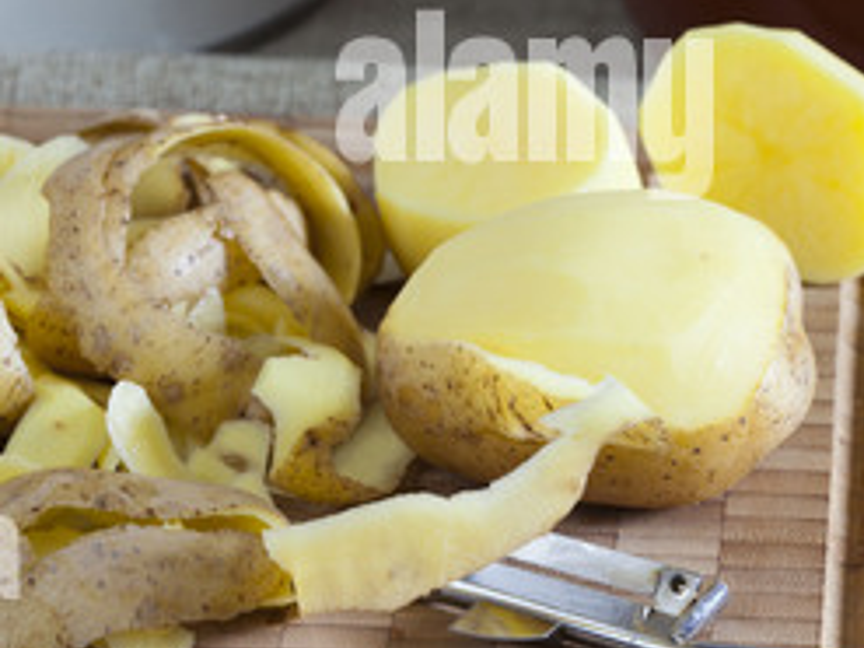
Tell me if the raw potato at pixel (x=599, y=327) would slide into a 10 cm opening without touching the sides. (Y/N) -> Y
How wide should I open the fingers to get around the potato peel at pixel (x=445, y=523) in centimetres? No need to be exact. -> Approx. 2 cm
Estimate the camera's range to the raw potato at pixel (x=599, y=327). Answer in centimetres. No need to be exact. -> Approx. 90 cm
